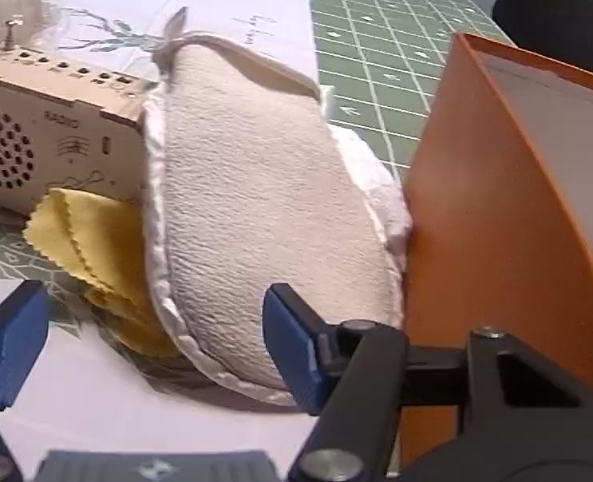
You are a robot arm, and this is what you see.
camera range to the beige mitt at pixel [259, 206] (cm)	23.5
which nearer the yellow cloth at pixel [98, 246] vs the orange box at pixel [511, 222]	orange box
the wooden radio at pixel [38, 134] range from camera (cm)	23.8
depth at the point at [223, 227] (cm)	22.3
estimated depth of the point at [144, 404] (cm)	21.3
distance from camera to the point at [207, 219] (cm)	22.2
